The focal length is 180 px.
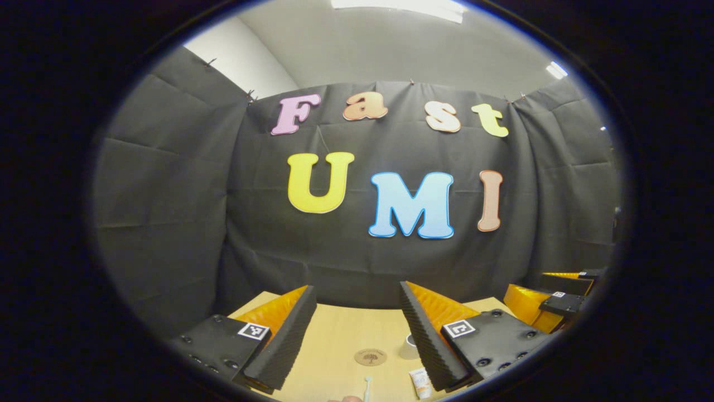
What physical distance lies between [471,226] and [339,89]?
135.5 cm

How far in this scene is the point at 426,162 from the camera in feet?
2.789

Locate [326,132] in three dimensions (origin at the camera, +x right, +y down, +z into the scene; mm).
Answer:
(-188, -484, 983)

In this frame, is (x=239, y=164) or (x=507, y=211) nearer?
(x=507, y=211)

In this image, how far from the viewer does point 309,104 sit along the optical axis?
108.6 cm

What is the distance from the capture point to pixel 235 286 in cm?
85.4

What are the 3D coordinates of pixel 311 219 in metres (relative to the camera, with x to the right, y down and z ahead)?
(-0.234, 0.095, 0.884)

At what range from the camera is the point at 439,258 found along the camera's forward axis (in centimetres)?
76.3

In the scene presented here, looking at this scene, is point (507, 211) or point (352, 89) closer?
point (507, 211)

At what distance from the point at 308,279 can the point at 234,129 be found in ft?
4.399

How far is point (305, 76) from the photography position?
208.0 cm

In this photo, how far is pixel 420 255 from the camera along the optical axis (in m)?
0.781

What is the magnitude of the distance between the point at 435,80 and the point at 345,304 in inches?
116.82

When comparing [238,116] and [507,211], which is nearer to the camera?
[507,211]

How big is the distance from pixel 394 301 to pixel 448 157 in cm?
90.9

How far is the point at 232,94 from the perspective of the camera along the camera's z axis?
0.956 metres

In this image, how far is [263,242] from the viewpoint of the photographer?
2.910 ft
